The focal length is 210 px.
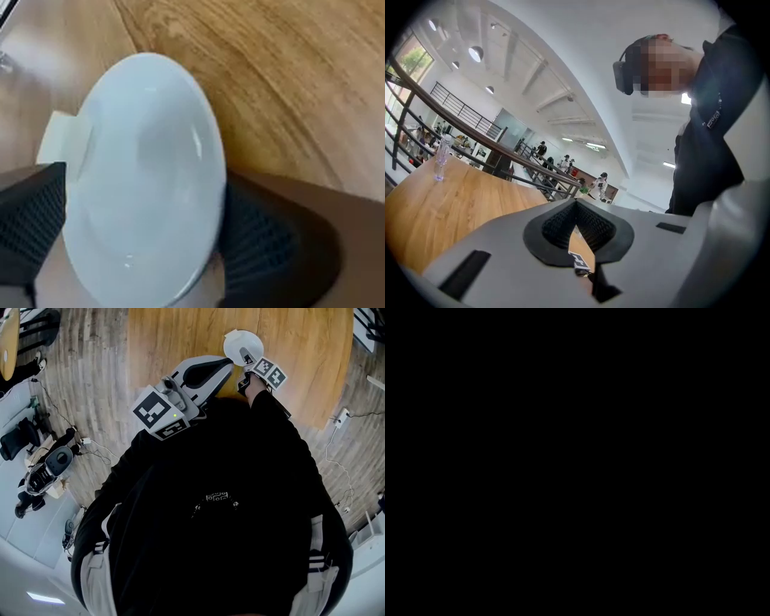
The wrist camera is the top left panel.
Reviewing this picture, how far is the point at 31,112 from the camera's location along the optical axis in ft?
0.743

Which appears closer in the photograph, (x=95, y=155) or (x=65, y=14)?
(x=95, y=155)

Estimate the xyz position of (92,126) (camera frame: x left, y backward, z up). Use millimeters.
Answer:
(60, -124, 14)

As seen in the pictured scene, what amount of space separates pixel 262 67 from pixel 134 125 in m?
0.073

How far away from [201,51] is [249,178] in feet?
0.256

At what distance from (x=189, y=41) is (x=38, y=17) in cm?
37.4

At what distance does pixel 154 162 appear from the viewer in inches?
4.45

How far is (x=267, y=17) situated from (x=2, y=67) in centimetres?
57.0

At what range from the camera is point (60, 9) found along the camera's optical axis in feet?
0.769

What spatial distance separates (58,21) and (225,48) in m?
0.271

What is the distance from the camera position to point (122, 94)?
111 millimetres

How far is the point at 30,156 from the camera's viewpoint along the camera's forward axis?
213 mm

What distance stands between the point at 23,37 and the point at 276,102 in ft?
1.581

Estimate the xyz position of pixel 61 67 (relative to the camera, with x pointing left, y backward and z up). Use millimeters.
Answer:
(149, -203, 91)

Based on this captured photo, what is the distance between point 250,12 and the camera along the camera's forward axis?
10.6 centimetres

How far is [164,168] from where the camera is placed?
4.39 inches

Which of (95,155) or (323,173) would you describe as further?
(95,155)

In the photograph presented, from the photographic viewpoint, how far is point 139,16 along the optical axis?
0.148 metres

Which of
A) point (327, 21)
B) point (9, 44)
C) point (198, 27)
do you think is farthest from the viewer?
point (9, 44)

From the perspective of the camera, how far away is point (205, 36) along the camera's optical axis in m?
0.120

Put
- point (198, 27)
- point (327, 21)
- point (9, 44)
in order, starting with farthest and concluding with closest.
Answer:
1. point (9, 44)
2. point (198, 27)
3. point (327, 21)

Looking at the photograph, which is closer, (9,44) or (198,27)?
(198,27)

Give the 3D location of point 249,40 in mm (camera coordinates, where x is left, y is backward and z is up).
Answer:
(-34, -108, 59)
